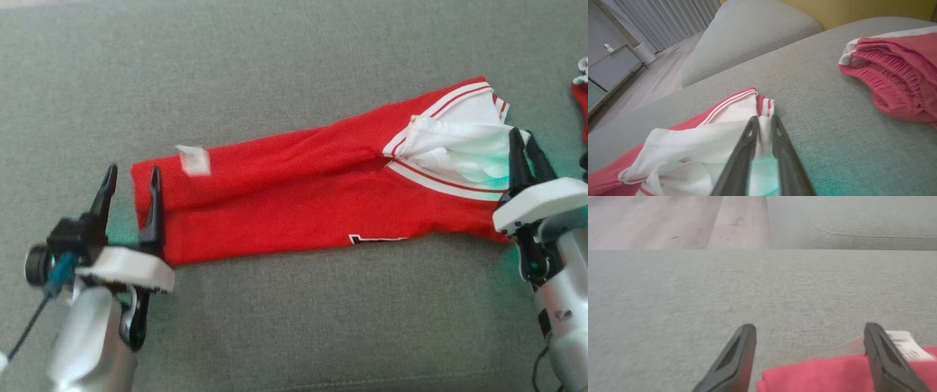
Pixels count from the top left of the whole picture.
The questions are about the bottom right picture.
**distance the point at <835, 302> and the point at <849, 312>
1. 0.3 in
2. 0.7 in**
2. 0.7 in

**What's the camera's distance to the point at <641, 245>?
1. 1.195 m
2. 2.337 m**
1. 1.195 m

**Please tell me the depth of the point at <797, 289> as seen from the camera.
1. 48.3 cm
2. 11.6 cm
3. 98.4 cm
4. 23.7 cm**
4. 23.7 cm

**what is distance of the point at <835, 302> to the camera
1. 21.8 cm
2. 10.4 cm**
1. 21.8 cm

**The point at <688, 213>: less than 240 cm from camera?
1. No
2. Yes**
2. Yes

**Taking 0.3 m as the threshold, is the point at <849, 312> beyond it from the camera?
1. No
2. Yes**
1. No

